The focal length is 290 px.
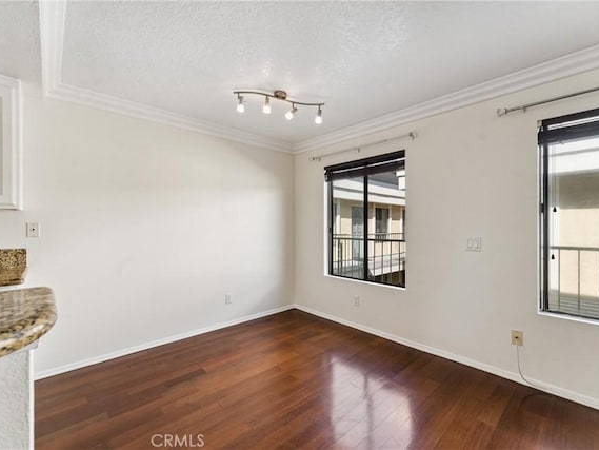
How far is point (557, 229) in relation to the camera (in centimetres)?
225

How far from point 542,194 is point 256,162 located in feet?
10.1

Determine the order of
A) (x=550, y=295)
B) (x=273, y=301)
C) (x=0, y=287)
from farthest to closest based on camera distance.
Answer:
1. (x=273, y=301)
2. (x=550, y=295)
3. (x=0, y=287)

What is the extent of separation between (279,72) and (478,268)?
7.76 feet

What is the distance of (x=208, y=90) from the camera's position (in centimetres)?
261

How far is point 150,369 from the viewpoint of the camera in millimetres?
2612

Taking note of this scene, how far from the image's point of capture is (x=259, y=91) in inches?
103

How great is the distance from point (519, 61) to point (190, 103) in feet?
9.28

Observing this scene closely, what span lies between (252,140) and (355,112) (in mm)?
1445

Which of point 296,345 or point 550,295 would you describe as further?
point 296,345

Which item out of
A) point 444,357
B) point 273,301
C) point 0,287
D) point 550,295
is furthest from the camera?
point 273,301

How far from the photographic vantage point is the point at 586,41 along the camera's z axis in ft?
6.14

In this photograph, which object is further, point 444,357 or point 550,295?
point 444,357

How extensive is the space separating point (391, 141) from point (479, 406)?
252 centimetres

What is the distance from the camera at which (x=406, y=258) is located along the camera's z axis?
9.97 ft

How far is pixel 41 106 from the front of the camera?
2514mm

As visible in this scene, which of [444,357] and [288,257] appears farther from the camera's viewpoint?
[288,257]

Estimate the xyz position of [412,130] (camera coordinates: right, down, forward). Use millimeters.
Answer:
(1183, -992, 3013)

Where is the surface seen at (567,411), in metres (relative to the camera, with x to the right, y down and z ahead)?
(1.85, 1.29, 1.95)

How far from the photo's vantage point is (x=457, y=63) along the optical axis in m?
2.15

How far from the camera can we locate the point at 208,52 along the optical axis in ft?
6.70

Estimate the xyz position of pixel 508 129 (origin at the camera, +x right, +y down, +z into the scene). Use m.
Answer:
(1.74, -0.79, 2.36)

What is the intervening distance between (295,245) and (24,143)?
3102 mm
